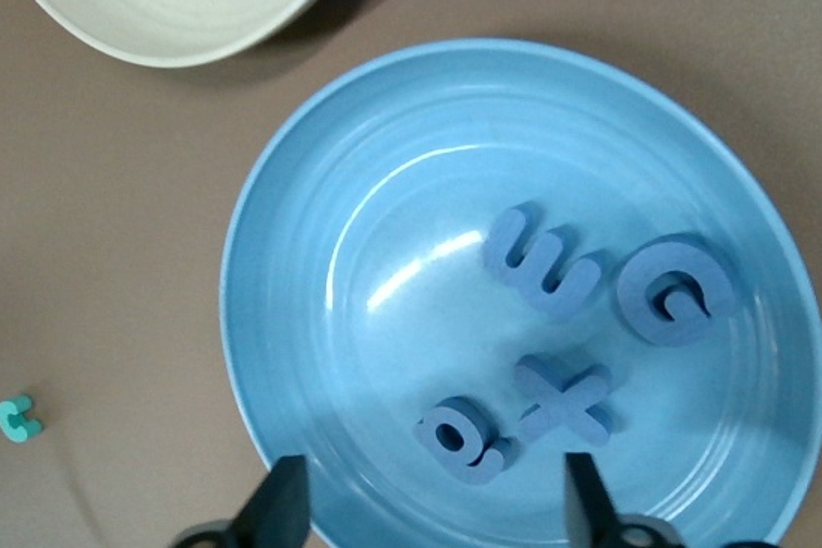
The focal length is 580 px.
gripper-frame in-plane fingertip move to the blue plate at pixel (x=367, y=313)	0.03 m left, 0.03 m up.
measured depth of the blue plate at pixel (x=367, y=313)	0.22 m.
